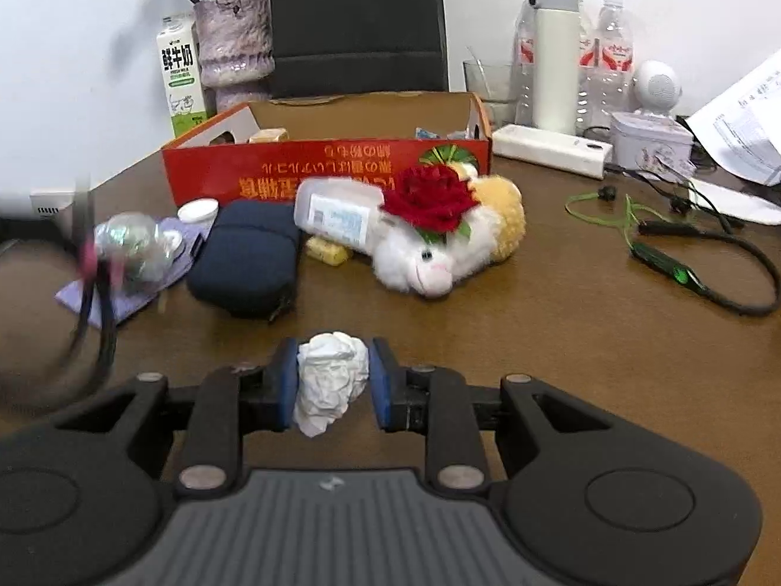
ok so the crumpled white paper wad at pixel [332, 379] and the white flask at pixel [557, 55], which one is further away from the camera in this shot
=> white flask
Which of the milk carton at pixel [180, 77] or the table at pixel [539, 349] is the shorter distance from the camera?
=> table
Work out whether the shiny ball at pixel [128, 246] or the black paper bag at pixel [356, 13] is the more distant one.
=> black paper bag
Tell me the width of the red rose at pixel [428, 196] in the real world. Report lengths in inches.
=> 2.0
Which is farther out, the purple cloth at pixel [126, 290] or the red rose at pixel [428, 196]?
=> purple cloth
